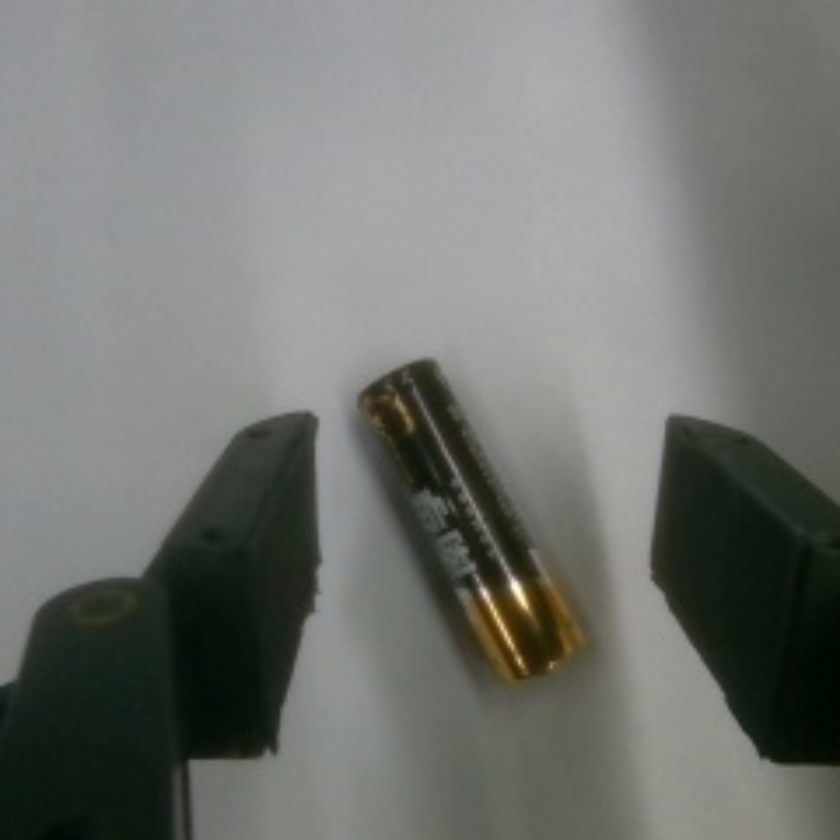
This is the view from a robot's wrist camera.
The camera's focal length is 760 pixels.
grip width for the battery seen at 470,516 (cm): 1.2
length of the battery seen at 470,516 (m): 0.049
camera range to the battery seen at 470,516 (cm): 10.9
